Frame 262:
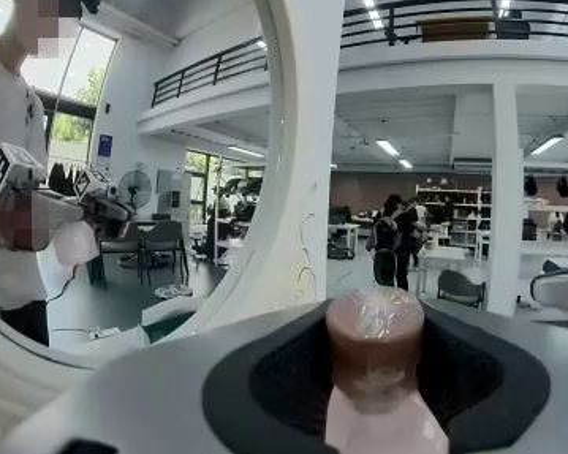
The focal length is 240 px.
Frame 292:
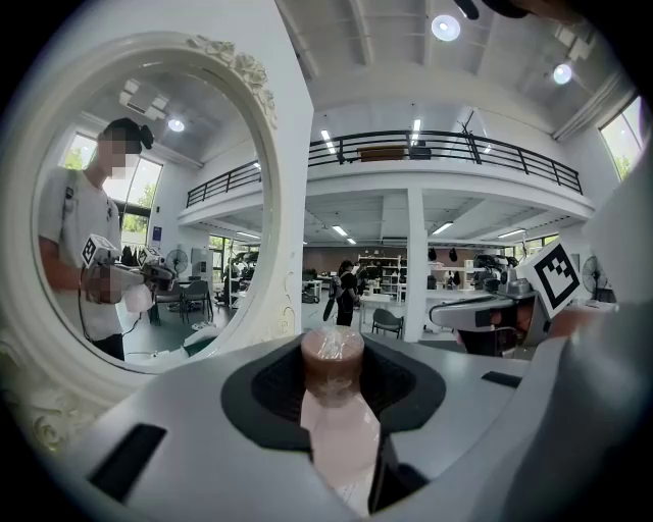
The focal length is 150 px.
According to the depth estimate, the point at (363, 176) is 7.4 ft from the camera.
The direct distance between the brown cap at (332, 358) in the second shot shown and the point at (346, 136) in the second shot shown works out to 11.4 ft.
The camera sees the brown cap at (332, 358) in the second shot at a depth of 0.3 ft.
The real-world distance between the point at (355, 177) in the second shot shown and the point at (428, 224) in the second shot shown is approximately 9.3 ft.
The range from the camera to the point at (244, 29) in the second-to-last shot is 11.2 ft.
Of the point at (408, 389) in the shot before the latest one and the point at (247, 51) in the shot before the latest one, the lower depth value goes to the point at (408, 389) in the shot before the latest one.
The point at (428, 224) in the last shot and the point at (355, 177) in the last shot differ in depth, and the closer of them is the point at (355, 177) in the last shot.
